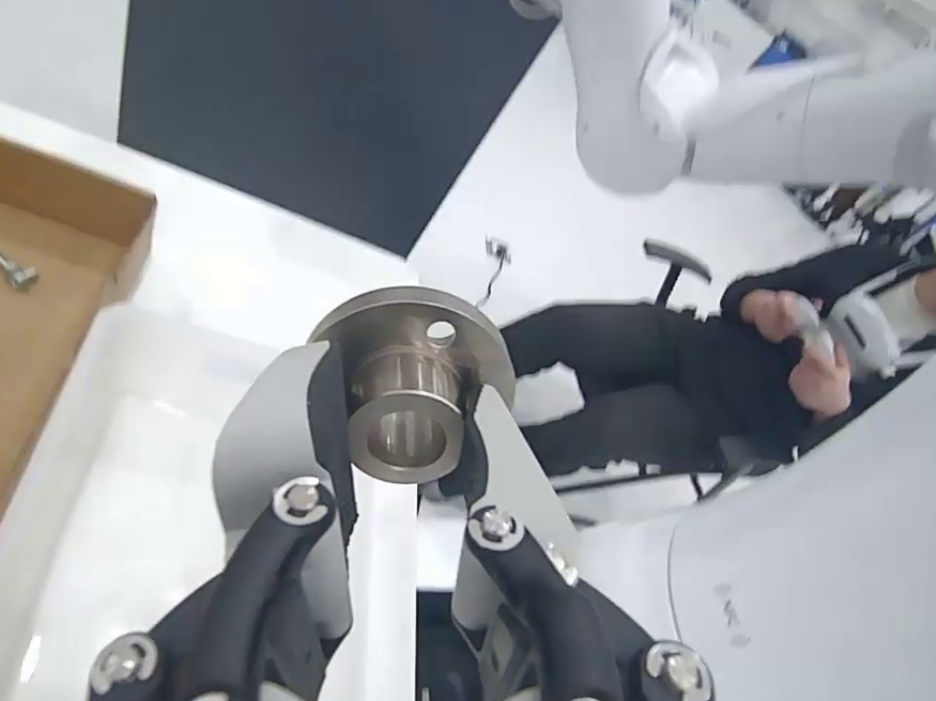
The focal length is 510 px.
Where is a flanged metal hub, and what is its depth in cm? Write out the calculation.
Position in the image: (385, 384)
Opposite edges: (389, 288), (451, 470)
Span in the image = sqrt((451 - 389)**2 + (470 - 288)**2) = 192 px
Actual span ~ 5.0 cm
Distance = focal length * actual span / span in the image = 510 * 5.0 / 192 = 13.3 cm
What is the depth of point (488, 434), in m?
0.115
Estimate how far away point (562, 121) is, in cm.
344.2
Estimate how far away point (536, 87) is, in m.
3.584
